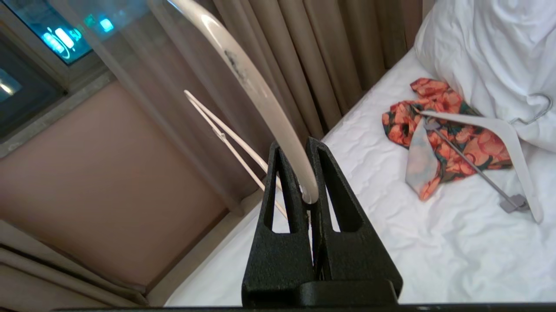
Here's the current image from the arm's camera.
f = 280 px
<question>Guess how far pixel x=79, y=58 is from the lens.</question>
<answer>approximately 1229 millimetres</answer>
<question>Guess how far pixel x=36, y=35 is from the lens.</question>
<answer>approximately 1137 millimetres</answer>
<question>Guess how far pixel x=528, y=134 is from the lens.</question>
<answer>approximately 688 millimetres</answer>
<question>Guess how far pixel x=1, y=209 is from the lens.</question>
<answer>approximately 1173 millimetres</answer>
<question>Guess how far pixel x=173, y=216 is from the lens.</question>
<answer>approximately 1730 millimetres</answer>
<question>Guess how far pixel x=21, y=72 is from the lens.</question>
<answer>approximately 1144 millimetres</answer>
